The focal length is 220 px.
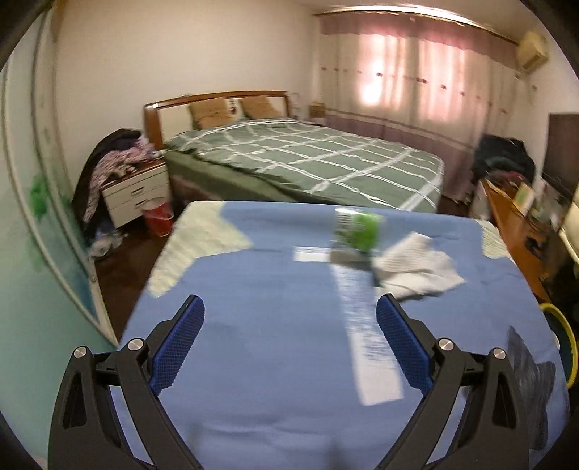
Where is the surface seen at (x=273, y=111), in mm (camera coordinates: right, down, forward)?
(-172, -1503, 2319)

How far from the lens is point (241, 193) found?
106.8 centimetres

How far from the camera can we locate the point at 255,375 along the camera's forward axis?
0.519 feet

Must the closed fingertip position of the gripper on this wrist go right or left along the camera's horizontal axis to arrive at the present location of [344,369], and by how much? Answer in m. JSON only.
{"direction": "right", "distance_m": 0.049}

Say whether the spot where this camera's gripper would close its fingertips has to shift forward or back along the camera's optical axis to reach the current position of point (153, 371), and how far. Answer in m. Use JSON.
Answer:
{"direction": "back", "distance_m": 0.075}

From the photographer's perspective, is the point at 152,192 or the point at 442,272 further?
the point at 152,192

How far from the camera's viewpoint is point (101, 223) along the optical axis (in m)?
1.303

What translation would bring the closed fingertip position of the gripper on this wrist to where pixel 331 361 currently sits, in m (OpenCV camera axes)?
(0.038, 0.072, 0.039)

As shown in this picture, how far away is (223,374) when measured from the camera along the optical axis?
15.7 cm

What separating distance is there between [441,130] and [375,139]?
3.533ft

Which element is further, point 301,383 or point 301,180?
point 301,180

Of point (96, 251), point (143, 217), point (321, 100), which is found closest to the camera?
point (96, 251)

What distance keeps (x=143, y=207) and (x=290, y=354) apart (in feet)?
5.676

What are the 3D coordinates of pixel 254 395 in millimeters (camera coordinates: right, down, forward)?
(-26, 125, 144)

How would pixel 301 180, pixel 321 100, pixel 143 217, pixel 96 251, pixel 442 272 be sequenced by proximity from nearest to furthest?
pixel 442 272 < pixel 301 180 < pixel 96 251 < pixel 143 217 < pixel 321 100

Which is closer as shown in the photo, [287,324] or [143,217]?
[287,324]

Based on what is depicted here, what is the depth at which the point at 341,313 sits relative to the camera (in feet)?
0.692

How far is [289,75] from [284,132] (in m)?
1.344

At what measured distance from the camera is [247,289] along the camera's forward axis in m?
0.236

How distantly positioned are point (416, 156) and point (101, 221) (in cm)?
263.3

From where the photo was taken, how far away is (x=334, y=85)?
268.4 cm

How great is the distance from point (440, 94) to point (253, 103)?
2328 millimetres

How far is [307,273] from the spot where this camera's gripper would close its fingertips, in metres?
0.128

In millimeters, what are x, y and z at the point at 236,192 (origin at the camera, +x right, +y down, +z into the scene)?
(-259, -235, 1091)

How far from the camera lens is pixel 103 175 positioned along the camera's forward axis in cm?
118.1

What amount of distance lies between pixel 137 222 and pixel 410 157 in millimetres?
2362

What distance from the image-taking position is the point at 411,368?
0.066m
